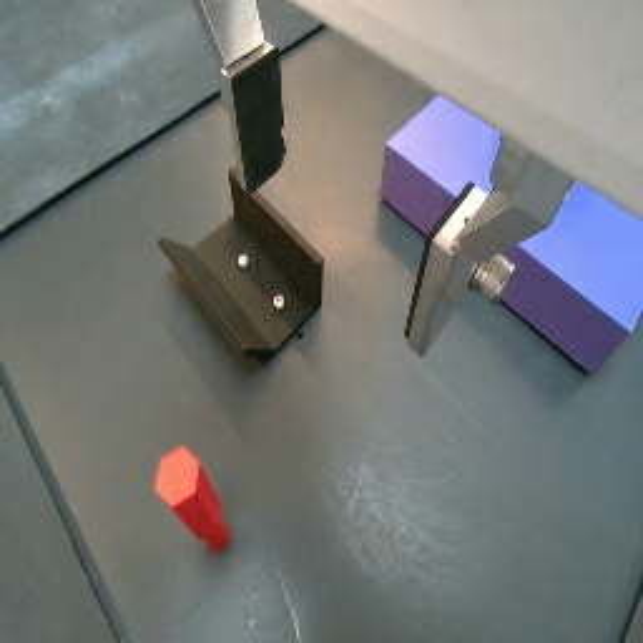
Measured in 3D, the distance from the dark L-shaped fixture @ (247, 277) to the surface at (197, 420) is 4.2 inches.
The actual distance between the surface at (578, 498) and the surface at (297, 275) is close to 9.9 inches.
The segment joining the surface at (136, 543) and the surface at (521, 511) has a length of 10.7 inches.
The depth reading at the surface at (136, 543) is 10.6 inches.
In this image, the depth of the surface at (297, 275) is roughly 13.7 inches.
